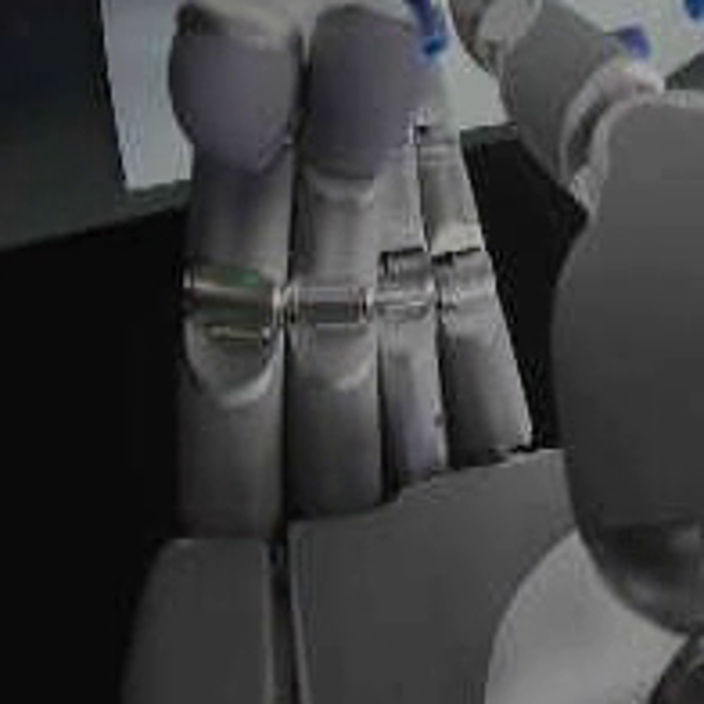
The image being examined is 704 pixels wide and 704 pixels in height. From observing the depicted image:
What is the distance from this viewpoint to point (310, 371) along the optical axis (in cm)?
9.2

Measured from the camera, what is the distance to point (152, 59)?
12.5 centimetres

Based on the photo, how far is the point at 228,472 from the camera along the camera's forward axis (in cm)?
9.0

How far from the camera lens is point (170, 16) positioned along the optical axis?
10.9 centimetres

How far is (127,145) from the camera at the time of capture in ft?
0.585

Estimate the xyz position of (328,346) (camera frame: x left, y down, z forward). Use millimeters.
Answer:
(4, -1, 90)

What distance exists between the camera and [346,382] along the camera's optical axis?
0.094 meters

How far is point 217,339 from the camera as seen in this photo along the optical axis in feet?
0.280

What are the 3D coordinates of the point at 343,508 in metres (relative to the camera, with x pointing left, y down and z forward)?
(0.003, 0.024, 0.095)

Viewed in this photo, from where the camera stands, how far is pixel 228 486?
0.091 metres

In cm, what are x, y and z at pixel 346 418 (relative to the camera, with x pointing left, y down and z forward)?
(0.1, 1.0, 9.5)

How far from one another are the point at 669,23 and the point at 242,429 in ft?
0.901

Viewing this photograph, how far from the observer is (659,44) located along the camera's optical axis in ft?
0.756
